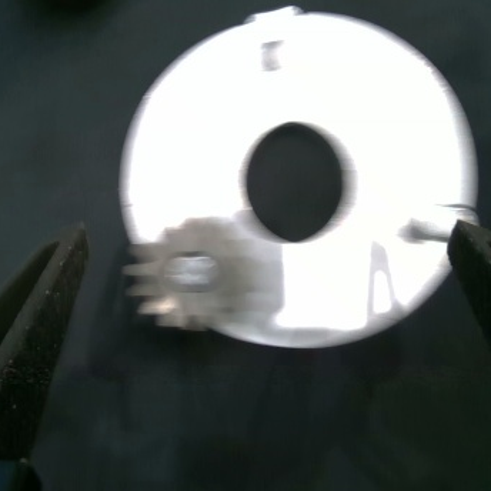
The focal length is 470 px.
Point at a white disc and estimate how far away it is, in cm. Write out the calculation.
Location: (316, 70)
Endpoints: (189, 52), (420, 303)
Span in the image = sqrt((420 - 189)^2 + (303 - 52)^2) = 341 px
Actual span: about 14.3 cm
Depth = focal length * actual span / span in the image = 470 * 14.3 / 341 = 19.7 cm
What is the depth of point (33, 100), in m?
0.198
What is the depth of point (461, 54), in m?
0.194
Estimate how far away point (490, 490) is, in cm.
19.9
